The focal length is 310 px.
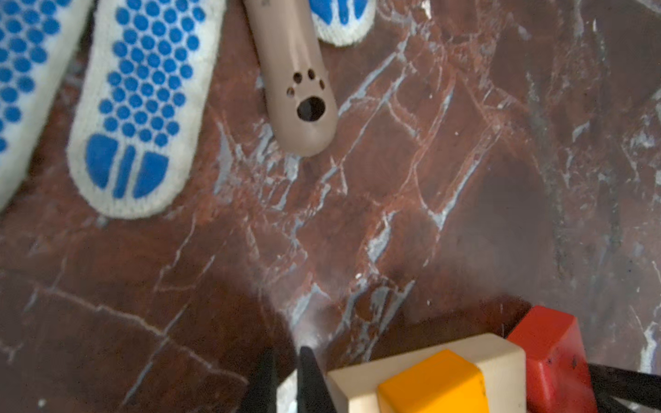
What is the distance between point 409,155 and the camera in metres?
0.120

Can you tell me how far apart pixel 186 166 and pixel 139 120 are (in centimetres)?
1.6

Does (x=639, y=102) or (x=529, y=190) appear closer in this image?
(x=529, y=190)

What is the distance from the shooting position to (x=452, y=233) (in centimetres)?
13.1

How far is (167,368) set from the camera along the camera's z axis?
0.085m

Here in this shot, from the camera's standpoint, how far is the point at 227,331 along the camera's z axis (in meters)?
0.092

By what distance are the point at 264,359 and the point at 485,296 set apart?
0.098m

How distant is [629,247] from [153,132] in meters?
0.232

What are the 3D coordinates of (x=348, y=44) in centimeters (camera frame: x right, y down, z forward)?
(0.5, -5.0, 10.0)

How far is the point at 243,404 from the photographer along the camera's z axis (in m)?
0.071

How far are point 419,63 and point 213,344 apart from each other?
0.376ft

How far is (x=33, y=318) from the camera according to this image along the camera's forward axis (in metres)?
0.069

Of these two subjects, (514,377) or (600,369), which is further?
(600,369)

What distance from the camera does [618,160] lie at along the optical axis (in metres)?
0.180

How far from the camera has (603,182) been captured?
175 mm

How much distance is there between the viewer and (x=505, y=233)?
14.5cm

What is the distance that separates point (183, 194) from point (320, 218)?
4.4 cm

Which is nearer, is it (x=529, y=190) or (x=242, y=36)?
(x=242, y=36)

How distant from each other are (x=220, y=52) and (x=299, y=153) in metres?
0.037

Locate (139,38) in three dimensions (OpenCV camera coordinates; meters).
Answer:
(-0.048, -0.040, 0.070)

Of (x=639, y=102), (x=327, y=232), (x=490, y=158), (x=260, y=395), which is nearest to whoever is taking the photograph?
(x=260, y=395)

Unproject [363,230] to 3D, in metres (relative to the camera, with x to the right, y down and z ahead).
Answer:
(0.010, 0.007, 0.112)

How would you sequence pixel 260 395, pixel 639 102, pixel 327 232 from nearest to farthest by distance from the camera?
pixel 260 395
pixel 327 232
pixel 639 102
